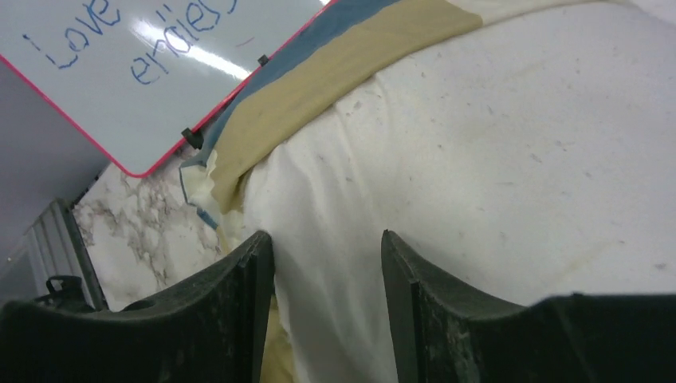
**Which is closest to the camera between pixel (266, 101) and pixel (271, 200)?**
pixel (271, 200)

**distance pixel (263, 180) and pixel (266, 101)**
6.1cm

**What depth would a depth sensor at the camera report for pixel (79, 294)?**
51.2cm

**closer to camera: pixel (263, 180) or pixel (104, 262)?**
pixel (263, 180)

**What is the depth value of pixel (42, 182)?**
60.7cm

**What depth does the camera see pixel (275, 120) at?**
19.9cm

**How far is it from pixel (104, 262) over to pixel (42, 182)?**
22.3cm

